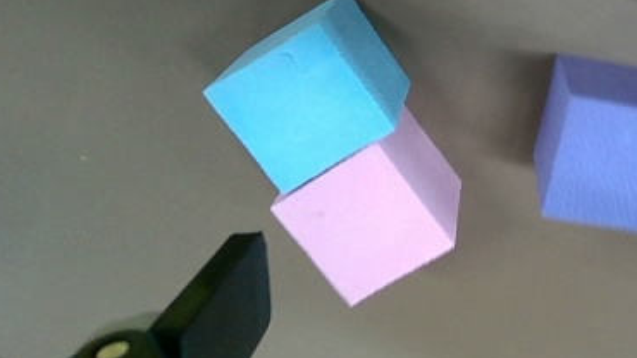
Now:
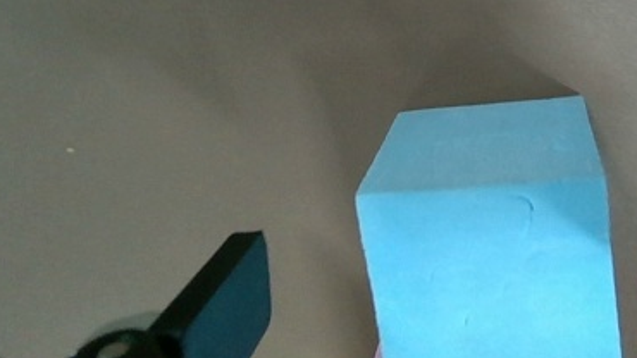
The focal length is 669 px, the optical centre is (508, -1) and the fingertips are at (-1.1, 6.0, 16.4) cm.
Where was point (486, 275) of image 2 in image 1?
[290, 102]
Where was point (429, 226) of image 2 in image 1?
[247, 89]
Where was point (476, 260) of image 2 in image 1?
[280, 97]
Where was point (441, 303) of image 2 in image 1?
[278, 127]
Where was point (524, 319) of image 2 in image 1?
[324, 117]
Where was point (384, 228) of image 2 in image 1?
[225, 101]
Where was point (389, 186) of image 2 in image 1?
[220, 79]
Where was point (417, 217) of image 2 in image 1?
[238, 88]
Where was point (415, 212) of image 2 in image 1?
[235, 85]
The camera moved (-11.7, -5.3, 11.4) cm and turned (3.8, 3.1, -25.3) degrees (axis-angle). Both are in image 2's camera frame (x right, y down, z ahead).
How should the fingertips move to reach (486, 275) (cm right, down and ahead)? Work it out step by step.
Match in image 1: (290, 102)
Lens distortion: small
With the camera's turn undone = (290, 102) rotated by (-3.8, -3.1, 25.3) degrees = (215, 34)
Shift in x = 215 - 486 = -271 px
Pixels from centre = 215 - 508 = -293 px
Depth = (focal length × move right - pixels from centre × move ahead) / shift = (669 × (-11.7) - (-293) × 11.4) / (-271) = (-7827.3 - (-3340.2)) / (-271) = -4487.1 / (-271) = 16.6 cm
Right of the camera = (x - centre x) × depth / focal length = (486 - 508) × 16.6 / 669 = -0.5 cm
Down from the camera = (y - centre y) × depth / focal length = (275 - (-1)) × 16.6 / 669 = 6.8 cm
Offset = (right, down, depth) - fingertips = (-0.5, 6.8, 16.6) - (-1.1, 6.0, 16.4) = (0.6, 0.8, 0.2) cm
Between the fingers? yes
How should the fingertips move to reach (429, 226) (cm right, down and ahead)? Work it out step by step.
Match in image 1: (247, 89)
Lens distortion: small
With the camera's turn undone = (247, 89) rotated by (-3.8, -3.1, 25.3) degrees = (180, 3)
Shift in x = 180 - 429 = -249 px
Pixels from centre = 180 - 508 = -328 px
Depth = (focal length × move right - pixels from centre × move ahead) / shift = (669 × (-11.7) - (-328) × 11.4) / (-249) = (-7827.3 - (-3739.2)) / (-249) = -4088.1 / (-249) = 16.4 cm
Right of the camera = (x - centre x) × depth / focal length = (429 - 508) × 16.4 / 669 = -1.9 cm
Down from the camera = (y - centre y) × depth / focal length = (226 - (-1)) × 16.4 / 669 = 5.6 cm
Offset = (right, down, depth) - fingertips = (-1.9, 5.6, 16.4) - (-1.1, 6.0, 16.4) = (-0.8, -0.4, 0.0) cm
Between the fingers? yes
